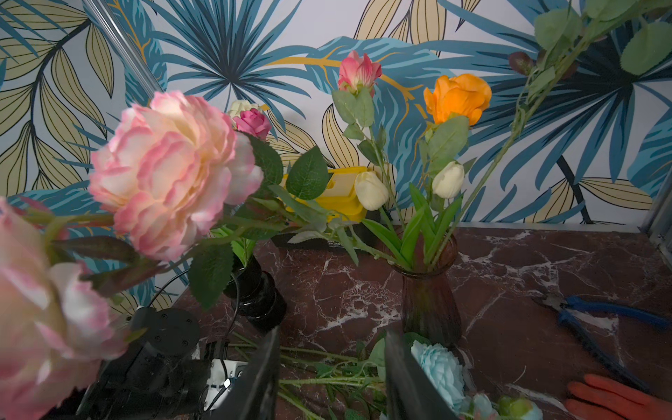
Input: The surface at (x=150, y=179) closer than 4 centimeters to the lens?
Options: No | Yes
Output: No
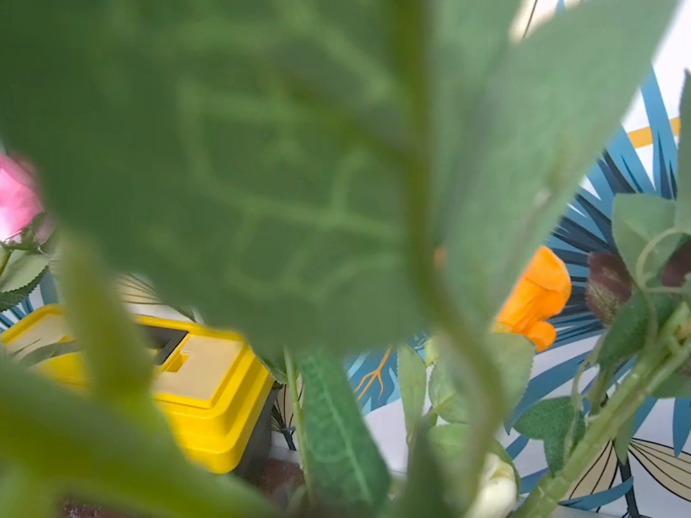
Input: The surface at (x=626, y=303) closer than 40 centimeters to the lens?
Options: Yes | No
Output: Yes
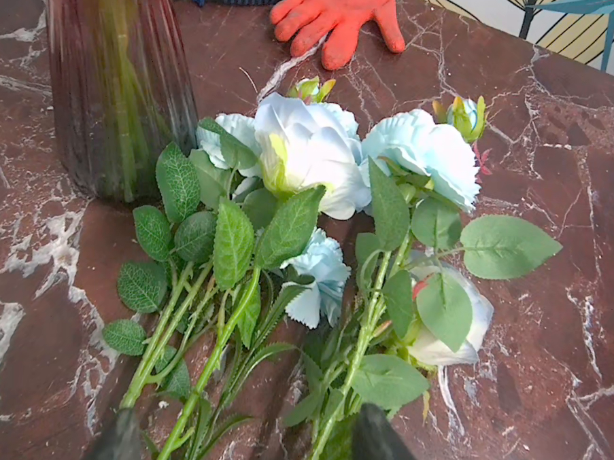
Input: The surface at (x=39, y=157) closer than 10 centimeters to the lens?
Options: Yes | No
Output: No
